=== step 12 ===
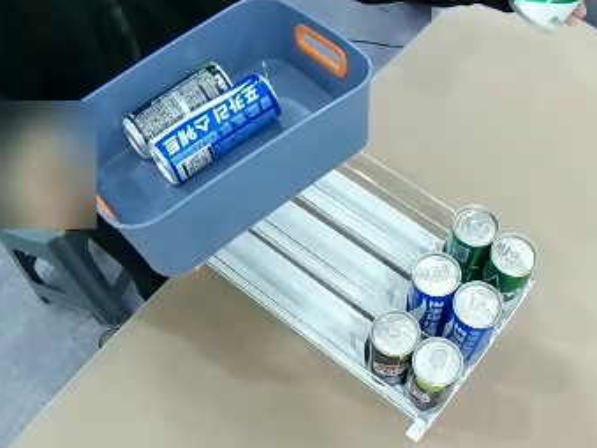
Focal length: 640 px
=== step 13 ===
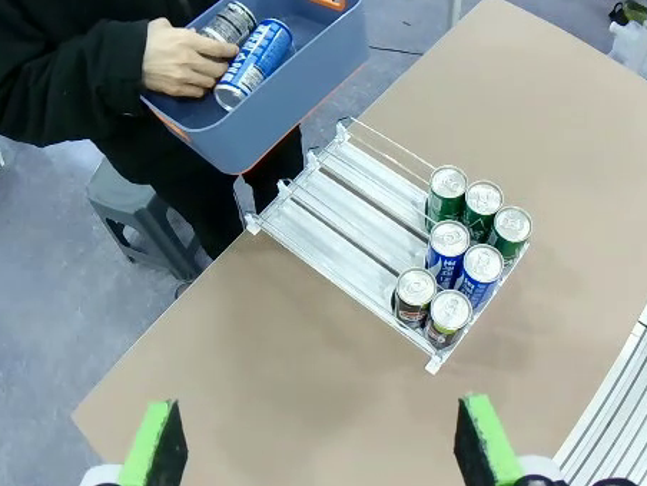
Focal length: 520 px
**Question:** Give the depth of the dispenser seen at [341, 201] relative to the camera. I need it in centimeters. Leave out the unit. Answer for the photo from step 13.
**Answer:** 84.1

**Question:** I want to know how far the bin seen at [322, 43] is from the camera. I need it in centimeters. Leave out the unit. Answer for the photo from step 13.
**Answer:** 60.0

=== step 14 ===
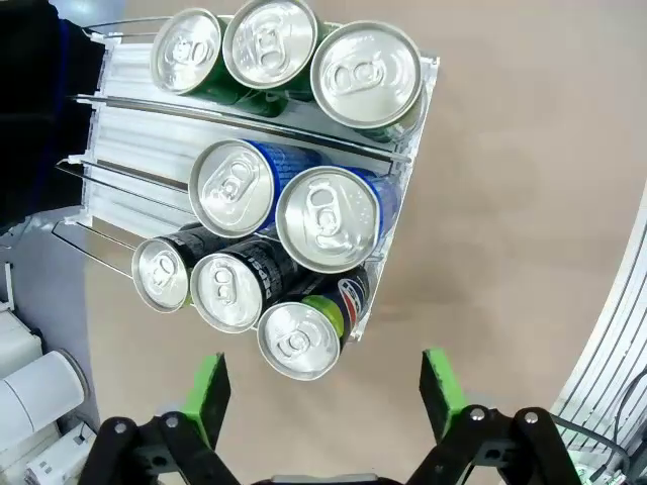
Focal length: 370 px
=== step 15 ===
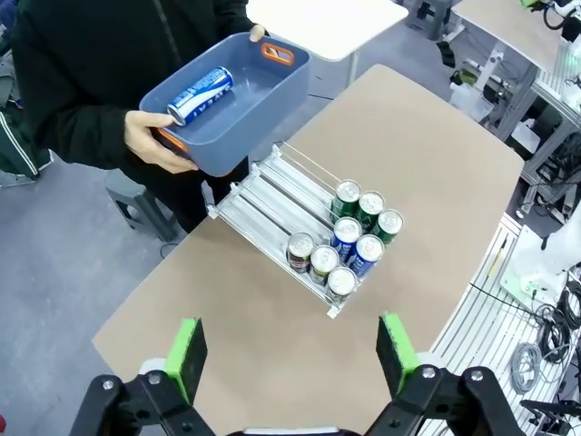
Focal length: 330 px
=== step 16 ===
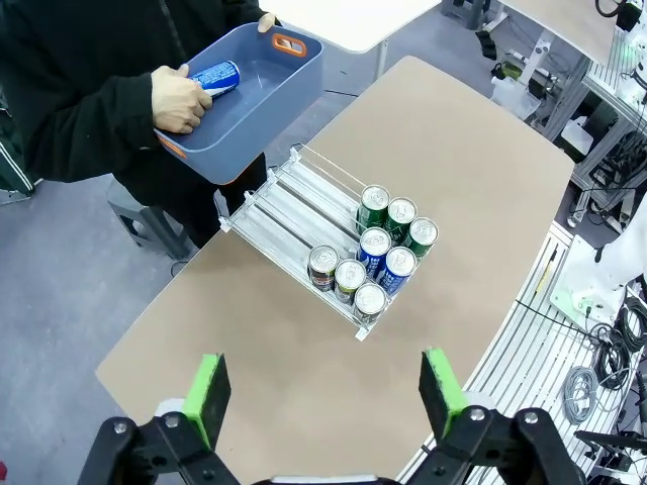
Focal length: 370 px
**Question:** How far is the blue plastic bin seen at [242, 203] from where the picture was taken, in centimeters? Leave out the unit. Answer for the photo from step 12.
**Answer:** 57.0

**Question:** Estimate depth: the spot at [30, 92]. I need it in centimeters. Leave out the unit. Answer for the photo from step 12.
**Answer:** 65.1

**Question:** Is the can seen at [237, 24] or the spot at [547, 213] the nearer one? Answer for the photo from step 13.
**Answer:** can seen at [237, 24]

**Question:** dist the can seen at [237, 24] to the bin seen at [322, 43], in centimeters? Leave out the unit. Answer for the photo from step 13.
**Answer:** 13.3

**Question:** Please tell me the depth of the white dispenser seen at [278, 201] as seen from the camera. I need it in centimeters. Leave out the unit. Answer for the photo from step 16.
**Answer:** 78.2

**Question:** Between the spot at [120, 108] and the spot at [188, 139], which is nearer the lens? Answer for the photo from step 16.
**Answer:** spot at [120, 108]

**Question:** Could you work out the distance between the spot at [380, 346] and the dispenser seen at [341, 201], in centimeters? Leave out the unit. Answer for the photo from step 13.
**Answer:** 24.7

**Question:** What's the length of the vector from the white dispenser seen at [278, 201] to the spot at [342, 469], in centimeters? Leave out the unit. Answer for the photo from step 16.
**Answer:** 56.3

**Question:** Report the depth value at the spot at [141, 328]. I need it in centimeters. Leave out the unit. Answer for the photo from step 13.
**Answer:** 173.9

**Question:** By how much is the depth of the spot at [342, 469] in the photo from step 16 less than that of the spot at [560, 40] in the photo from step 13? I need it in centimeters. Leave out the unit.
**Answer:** 37.3

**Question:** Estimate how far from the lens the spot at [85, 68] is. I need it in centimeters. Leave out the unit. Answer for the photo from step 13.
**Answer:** 58.5

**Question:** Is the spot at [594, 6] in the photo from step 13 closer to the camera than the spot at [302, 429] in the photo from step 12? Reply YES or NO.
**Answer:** NO.

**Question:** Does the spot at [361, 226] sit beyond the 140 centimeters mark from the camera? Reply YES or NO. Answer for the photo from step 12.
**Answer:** NO.

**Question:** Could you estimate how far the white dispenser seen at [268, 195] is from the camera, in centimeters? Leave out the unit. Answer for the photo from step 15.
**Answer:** 78.8

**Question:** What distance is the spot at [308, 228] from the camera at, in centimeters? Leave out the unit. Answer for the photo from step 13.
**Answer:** 82.7

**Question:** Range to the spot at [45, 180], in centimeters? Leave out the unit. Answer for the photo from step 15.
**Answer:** 185.8

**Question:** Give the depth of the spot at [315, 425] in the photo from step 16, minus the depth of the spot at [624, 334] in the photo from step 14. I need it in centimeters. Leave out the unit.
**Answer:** 24.0

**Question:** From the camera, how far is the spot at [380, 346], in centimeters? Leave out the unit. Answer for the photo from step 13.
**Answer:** 74.0

